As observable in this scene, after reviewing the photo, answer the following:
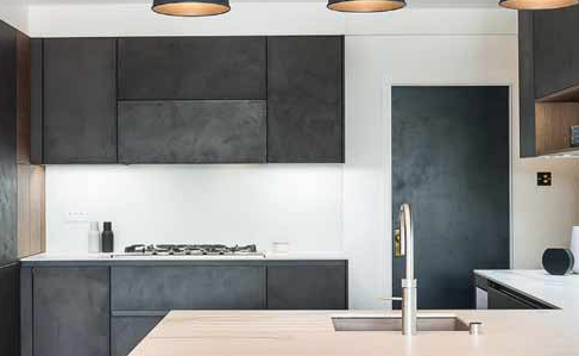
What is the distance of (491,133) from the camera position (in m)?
6.63

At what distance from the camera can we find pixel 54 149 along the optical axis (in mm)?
5967

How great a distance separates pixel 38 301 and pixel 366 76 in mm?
2668

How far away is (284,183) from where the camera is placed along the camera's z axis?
6.40m

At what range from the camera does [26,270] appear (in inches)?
223

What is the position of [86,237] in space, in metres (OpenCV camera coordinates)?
(-1.39, 0.41, 6.30)

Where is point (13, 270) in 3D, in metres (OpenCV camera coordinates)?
(-1.66, 0.56, 5.52)

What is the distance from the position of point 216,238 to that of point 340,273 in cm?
96

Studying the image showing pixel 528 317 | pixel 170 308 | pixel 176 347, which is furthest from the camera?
pixel 170 308

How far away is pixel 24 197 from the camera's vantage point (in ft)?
19.1

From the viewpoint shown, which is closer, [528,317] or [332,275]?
[528,317]

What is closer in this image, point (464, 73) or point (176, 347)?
point (176, 347)

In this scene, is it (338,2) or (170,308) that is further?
(170,308)

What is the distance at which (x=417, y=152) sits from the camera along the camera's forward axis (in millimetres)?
6563

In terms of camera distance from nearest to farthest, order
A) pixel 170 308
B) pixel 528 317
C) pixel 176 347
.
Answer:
pixel 176 347, pixel 528 317, pixel 170 308

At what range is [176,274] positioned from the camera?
5.78 m

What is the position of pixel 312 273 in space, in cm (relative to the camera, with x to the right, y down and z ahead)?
(13, 59, 586)

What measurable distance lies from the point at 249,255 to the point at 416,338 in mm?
3295

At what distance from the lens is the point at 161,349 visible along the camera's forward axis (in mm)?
2523

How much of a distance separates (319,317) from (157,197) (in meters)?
3.26

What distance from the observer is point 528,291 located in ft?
14.7

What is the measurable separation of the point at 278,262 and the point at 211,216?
75cm

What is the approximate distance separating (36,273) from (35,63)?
1.37 metres
